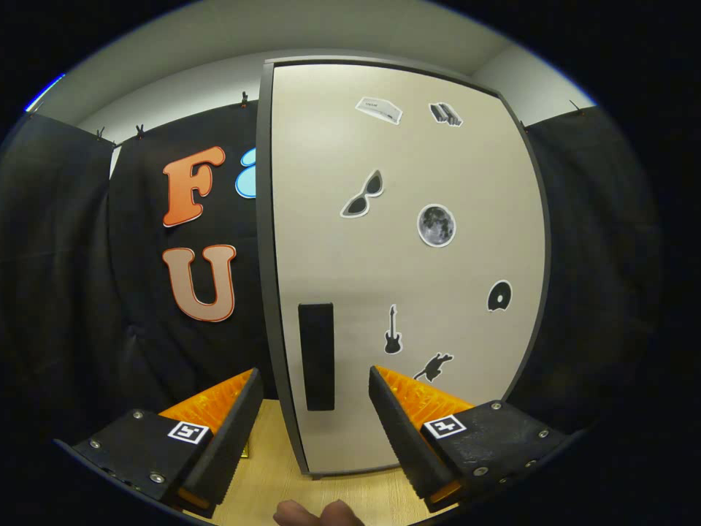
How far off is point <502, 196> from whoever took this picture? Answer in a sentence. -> The depth of point <502, 196> is 23.1 centimetres.
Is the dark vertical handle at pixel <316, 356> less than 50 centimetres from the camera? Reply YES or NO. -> YES.
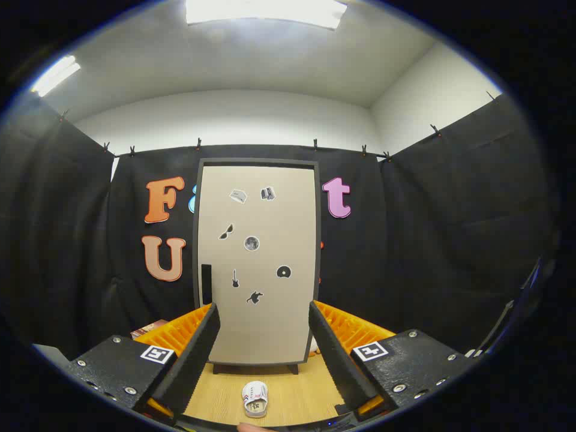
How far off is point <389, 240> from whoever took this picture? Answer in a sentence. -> The depth of point <389, 240> is 114.8 centimetres.
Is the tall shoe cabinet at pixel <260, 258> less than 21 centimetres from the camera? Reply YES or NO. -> NO.
